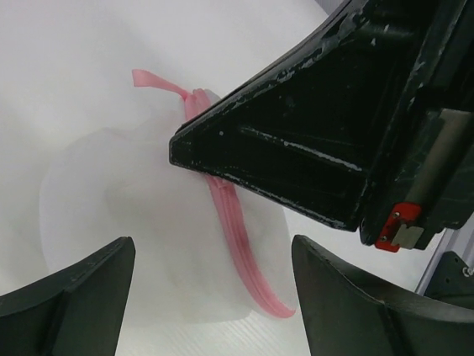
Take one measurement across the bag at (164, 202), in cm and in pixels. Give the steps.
Actual size ≈ 26.7 cm
Edge pixels: (156, 77), (172, 320)
Size in pixels = sqrt((172 - 156)^2 + (320 - 77)^2) = 244 px
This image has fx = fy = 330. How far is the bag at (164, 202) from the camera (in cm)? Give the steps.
Distance from the camera = focal length * actual size / size in pixels = 330 * 26.7 / 244 = 36.1 cm
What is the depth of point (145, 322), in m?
0.302
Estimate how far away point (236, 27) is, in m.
0.449
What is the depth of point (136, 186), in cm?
33.5
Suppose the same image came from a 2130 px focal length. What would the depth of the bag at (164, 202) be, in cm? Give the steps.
Distance from the camera = focal length * actual size / size in pixels = 2130 * 26.7 / 244 = 233.1 cm
